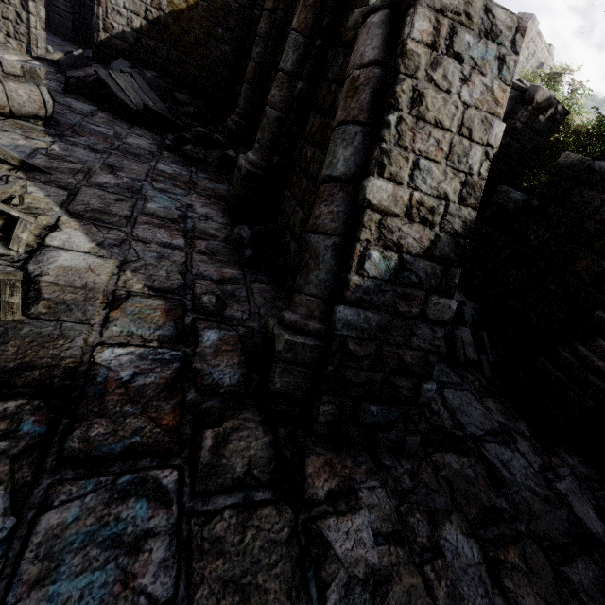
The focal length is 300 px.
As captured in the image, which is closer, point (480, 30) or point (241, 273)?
point (480, 30)

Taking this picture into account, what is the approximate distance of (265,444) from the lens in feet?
9.71

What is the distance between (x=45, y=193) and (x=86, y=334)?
3.29 meters

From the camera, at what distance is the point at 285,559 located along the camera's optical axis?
231 cm

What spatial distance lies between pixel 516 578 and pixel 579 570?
1060 millimetres

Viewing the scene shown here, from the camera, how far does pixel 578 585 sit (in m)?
3.15

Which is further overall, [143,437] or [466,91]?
[466,91]

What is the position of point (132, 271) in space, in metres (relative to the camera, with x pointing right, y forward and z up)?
(-2.36, 4.21, 0.43)

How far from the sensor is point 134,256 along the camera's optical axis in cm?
449

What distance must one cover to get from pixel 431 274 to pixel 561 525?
3.55 m

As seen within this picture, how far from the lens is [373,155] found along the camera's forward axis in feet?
10.1

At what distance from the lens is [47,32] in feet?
54.3

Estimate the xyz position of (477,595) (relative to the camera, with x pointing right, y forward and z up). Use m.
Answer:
(1.54, 2.65, -2.57)

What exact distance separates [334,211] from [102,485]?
318 centimetres

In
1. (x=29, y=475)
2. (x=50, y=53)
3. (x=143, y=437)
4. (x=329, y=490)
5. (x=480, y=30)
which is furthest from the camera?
(x=50, y=53)

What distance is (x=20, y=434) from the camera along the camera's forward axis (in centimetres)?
226

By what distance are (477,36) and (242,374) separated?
4.33m

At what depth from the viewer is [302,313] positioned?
3467 mm

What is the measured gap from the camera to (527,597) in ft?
9.26

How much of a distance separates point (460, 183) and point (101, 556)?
4349 mm

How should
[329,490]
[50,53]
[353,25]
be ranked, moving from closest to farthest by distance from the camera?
[329,490] < [353,25] < [50,53]

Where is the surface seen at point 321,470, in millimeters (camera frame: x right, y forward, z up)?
(191, 2984, -1655)

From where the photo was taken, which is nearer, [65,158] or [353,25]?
[353,25]
